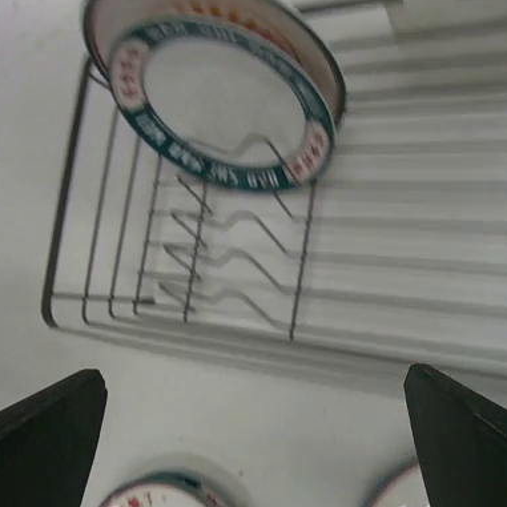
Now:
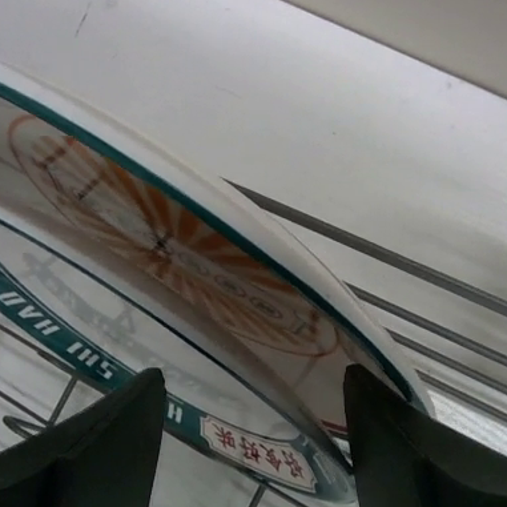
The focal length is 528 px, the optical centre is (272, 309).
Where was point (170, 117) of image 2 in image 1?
hidden
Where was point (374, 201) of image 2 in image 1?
[330, 22]
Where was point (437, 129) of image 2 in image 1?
out of view
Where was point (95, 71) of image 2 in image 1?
hidden
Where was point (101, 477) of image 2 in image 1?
on the gripper
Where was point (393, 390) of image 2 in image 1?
on the gripper
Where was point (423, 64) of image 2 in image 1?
out of view
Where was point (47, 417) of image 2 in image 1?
[200, 214]
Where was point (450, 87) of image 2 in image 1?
out of view
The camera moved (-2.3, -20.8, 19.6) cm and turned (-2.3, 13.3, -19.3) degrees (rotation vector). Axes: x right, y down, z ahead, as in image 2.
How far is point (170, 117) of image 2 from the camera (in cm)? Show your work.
Match in image 1: hidden, so can't triangulate
Depth by eye ≈ 30.4 cm
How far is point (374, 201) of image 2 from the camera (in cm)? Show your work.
Match in image 1: (330, 22)
Lens distortion: small
With the camera's turn undone = (330, 22) rotated by (2.3, -13.3, 19.3) degrees = (305, 15)
Parallax in y = 15 − 201 = -186 px
Pixels from centre = 15 − 309 = -294 px
Depth = (focal length × move down − pixels from centre × move ahead) ÷ parallax = (528 × (-20.8) − (-294) × 19.6) ÷ (-186) = (-10982.4 − (-5762.4)) ÷ (-186) = -5220 ÷ (-186) = 28.1 cm
